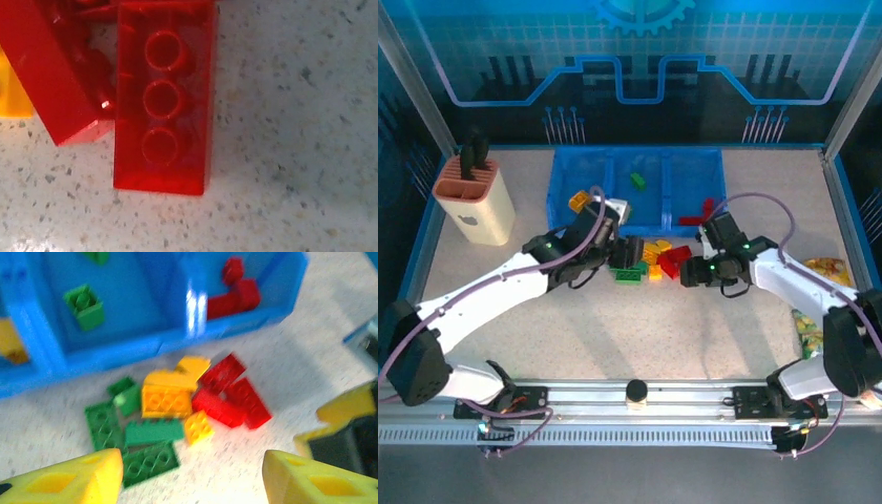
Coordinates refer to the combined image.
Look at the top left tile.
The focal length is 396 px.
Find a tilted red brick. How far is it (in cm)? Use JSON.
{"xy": [41, 54], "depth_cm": 13.2}
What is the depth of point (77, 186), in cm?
16.8
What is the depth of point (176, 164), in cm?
13.3
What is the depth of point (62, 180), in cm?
17.0
